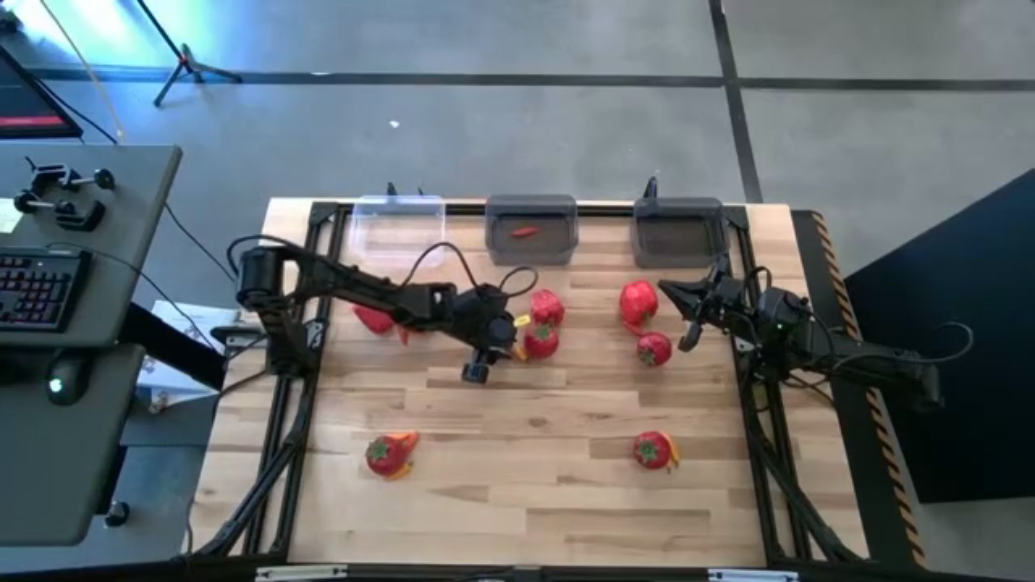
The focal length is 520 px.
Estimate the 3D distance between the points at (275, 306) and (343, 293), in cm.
9.1
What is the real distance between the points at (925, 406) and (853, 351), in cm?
17.3
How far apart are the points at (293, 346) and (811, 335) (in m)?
0.878
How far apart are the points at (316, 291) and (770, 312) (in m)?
0.675
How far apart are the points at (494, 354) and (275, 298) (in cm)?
42.1
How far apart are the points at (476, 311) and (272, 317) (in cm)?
31.5
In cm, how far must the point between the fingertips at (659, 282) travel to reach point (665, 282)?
1.2
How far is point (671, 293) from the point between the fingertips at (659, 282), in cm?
3.1
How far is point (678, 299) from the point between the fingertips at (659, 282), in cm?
4.6
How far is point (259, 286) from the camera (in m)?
0.680
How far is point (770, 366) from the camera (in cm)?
90.8
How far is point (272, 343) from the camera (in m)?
0.880
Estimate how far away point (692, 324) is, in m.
0.857
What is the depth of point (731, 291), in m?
0.823
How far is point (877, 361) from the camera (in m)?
0.842
